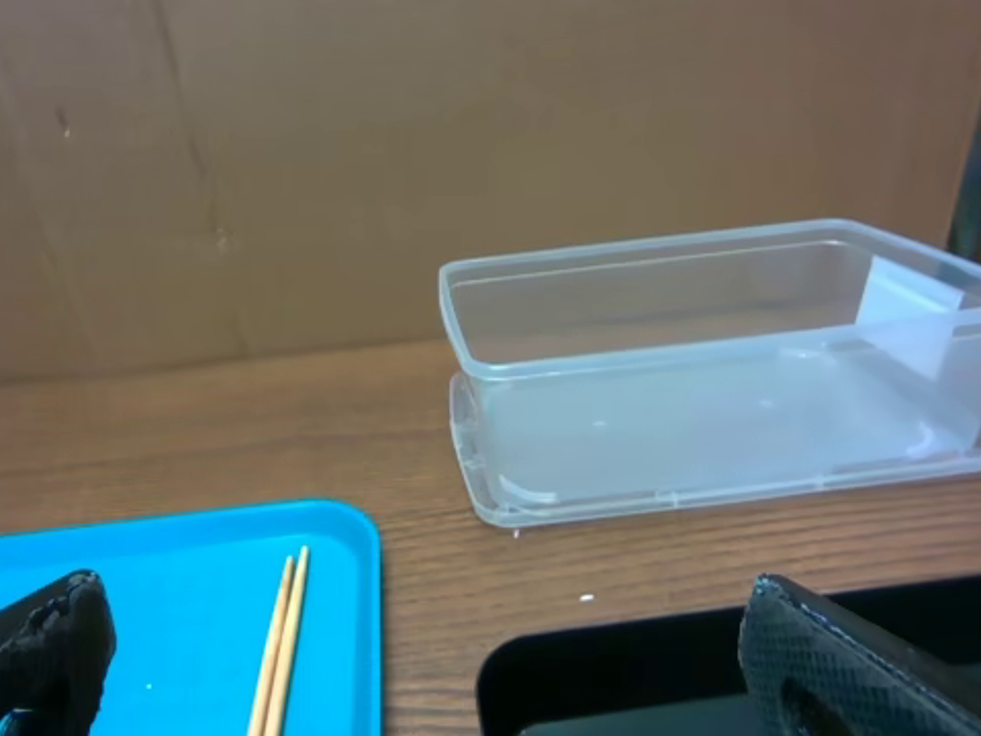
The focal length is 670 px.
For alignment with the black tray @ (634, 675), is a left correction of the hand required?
no

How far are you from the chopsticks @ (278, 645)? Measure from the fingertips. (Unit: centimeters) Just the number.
25.5

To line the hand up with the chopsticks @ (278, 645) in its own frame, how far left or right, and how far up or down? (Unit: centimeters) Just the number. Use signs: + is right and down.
(-7.1, 18.4)

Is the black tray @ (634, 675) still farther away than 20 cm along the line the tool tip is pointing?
no

